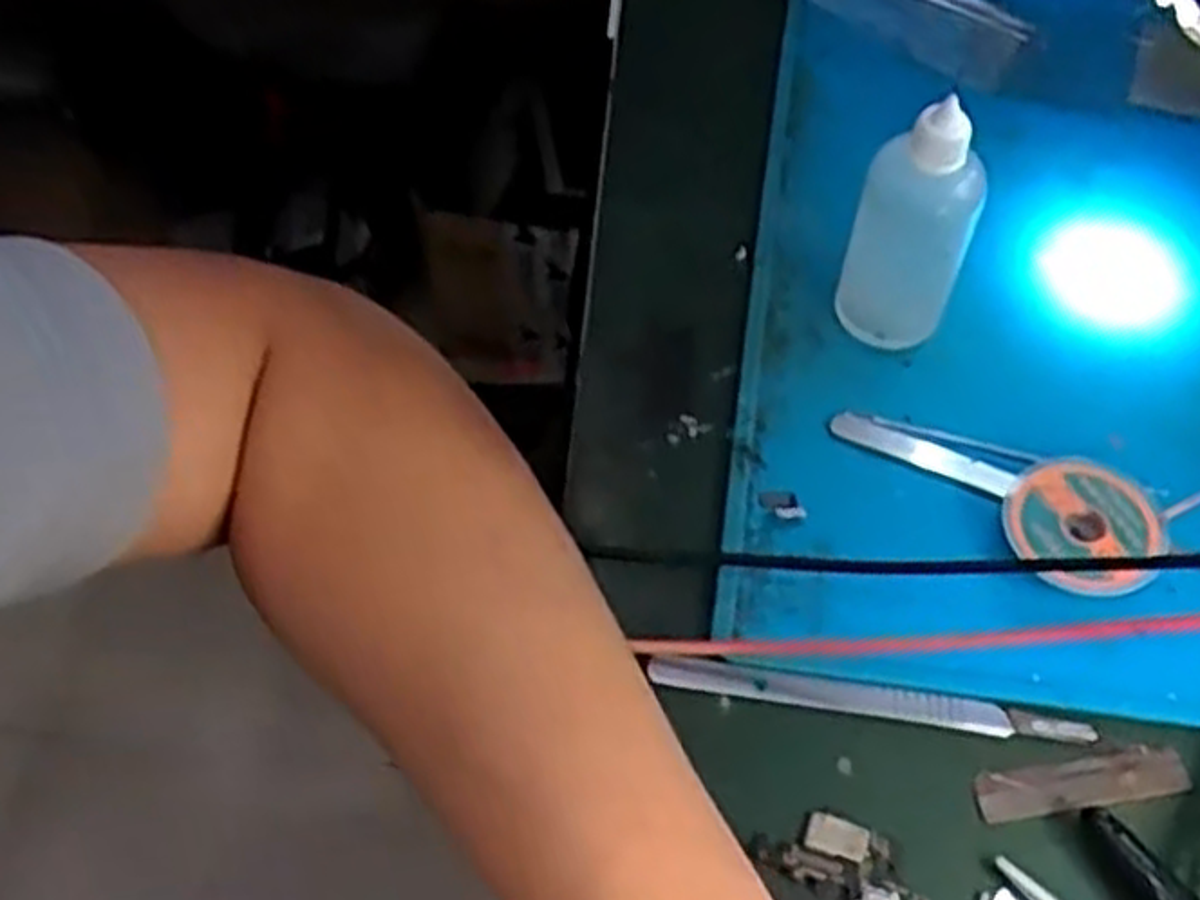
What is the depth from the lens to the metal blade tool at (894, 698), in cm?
33.2
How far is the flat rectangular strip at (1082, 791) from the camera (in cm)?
32.5
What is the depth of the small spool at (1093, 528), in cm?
35.6
